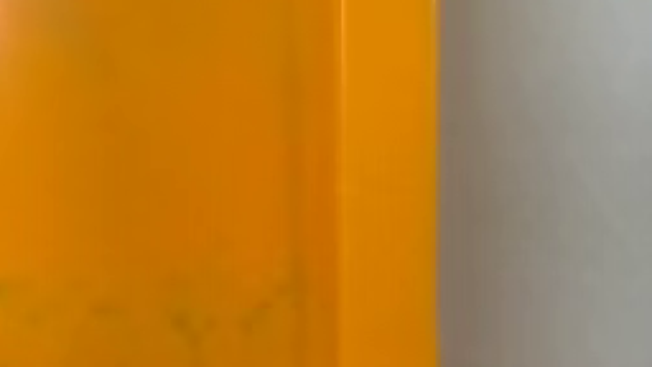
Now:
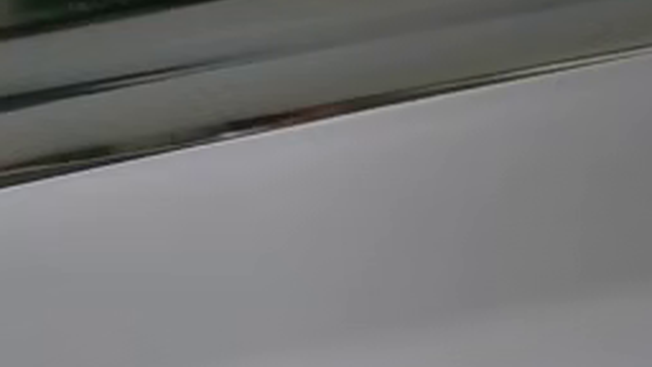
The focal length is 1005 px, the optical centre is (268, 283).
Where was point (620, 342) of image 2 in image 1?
out of view
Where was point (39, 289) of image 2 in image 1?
out of view
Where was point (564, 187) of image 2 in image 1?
out of view
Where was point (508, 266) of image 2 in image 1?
out of view
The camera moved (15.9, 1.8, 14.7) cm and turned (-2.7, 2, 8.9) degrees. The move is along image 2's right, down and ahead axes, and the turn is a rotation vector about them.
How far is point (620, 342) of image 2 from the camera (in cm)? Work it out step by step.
Same point in image 1: out of view, so can't triangulate
Depth ~ 10.6 cm
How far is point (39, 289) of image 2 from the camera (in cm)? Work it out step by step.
Same point in image 1: out of view, so can't triangulate
Depth ~ 9.9 cm
